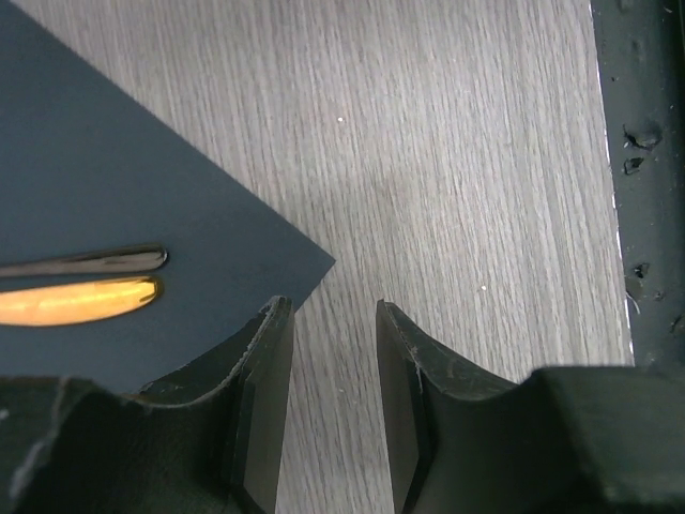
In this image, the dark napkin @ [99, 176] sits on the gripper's left.
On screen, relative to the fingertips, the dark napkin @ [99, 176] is higher.
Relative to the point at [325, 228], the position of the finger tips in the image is lower.
